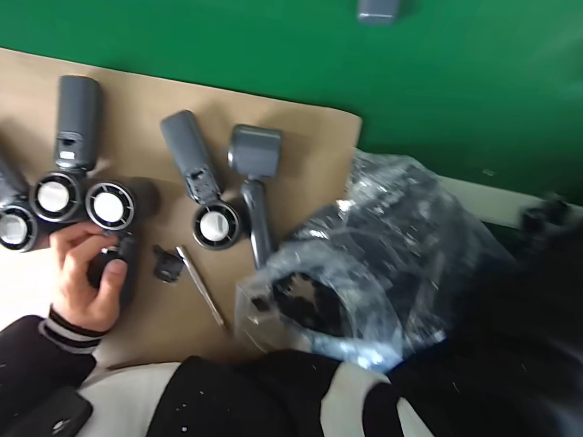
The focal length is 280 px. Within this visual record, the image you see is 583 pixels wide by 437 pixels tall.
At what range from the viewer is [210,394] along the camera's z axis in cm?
21.9

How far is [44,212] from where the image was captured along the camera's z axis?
0.296m

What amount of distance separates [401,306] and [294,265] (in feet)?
0.445

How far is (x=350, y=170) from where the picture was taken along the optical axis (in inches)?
13.26

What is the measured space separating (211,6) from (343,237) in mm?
425

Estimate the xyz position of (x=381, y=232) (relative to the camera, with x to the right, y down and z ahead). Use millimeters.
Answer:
(104, 17, 322)

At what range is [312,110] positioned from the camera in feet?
1.112

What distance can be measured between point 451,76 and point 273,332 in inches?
26.56

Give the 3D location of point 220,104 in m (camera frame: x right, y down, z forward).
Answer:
(-0.087, -0.140, 0.339)

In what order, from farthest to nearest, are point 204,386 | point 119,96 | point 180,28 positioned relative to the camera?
1. point 180,28
2. point 119,96
3. point 204,386

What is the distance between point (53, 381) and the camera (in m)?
0.274

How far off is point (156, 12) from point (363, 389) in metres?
0.555

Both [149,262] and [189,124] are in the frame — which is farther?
[149,262]

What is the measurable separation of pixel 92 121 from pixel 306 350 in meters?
0.377

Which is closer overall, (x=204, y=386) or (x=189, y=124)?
(x=204, y=386)

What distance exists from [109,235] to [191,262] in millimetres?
98

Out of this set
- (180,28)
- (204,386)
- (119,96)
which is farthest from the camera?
(180,28)

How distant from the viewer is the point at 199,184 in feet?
1.038

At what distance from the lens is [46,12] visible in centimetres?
35.9

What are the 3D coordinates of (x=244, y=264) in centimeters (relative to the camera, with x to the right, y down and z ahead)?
(-6.5, 6.3, 38.0)

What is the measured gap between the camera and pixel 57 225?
0.306 m

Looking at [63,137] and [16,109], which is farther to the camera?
[16,109]

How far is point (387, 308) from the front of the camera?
331 millimetres
